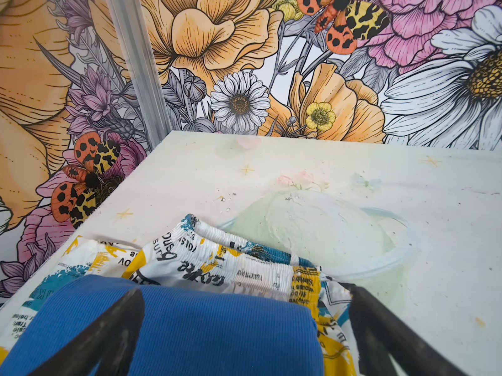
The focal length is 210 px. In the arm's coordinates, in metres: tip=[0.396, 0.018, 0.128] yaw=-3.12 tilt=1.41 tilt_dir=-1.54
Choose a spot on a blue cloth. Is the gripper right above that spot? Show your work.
Blue cloth: at (205, 333)
Where the gripper would land: (248, 346)
Gap right in the image ≈ -0.026 m
Gap up in the image ≈ 0.007 m
Image right, in the arm's axes = (cos(yaw), sin(yaw)) = (cos(-3.12), sin(-3.12)) = (-1.000, -0.022)
Image up, in the arm's axes = (-sin(yaw), cos(yaw)) = (0.022, -1.000)
Move = gap right × image right + gap up × image up = -0.026 × (-1.000, -0.022) + 0.007 × (0.022, -1.000) = (0.026, -0.006) m
Goal = tip + move = (0.396, 0.018) + (0.026, -0.006) = (0.422, 0.012) m
Distance to move = √(0.026² + (-0.006)²) = 0.027 m
Lined up (within 0.02 m)? 0.027 ≥ 0.02, so no
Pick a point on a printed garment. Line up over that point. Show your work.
Printed garment: at (193, 259)
Where the gripper would land: (248, 346)
Gap right in the image ≈ -0.050 m
Gap up in the image ≈ 0.069 m
Image right, in the arm's axes = (cos(yaw), sin(yaw)) = (cos(-3.12), sin(-3.12)) = (-1.000, -0.022)
Image up, in the arm's axes = (-sin(yaw), cos(yaw)) = (0.022, -1.000)
Move = gap right × image right + gap up × image up = -0.050 × (-1.000, -0.022) + 0.069 × (0.022, -1.000) = (0.052, -0.068) m
Goal = tip + move = (0.396, 0.018) + (0.052, -0.068) = (0.448, -0.050) m
Distance to move = √(0.052² + (-0.068)²) = 0.086 m
Lined up before moving (within 0.02 m)? 0.086 ≥ 0.02, so no
